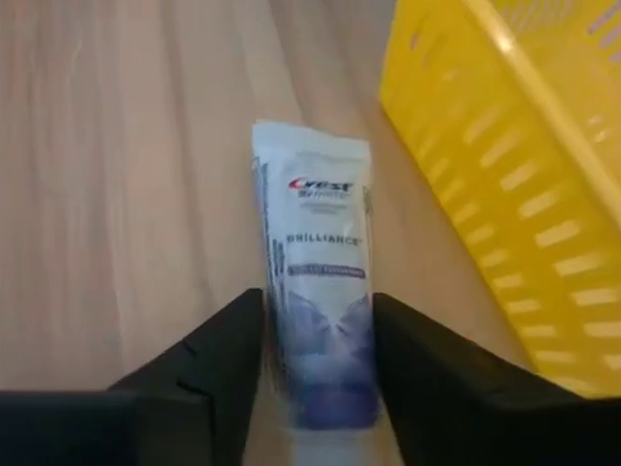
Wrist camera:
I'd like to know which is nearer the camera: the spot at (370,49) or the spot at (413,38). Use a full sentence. The nearer to the camera, of the spot at (370,49) and the spot at (413,38), is the spot at (413,38).
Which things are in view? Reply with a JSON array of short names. ["toothpaste tube", "yellow basket", "wooden surface", "black gripper fingers"]
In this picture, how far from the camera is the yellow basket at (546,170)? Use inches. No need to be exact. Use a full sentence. The yellow basket at (546,170) is at a depth of 3 inches.
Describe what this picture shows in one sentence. A black gripper is positioned around a white and purple Crest toothpaste tube lying on a wood-grain surface, with a slotted yellow basket to the right.
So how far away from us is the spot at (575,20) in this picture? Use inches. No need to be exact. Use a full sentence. The estimated depth of the spot at (575,20) from the camera is 6 inches.
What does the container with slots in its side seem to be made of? Yellow plastic
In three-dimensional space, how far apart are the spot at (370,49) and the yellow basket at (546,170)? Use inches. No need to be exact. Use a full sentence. A string stretched from the spot at (370,49) to the yellow basket at (546,170) would measure 3 inches.
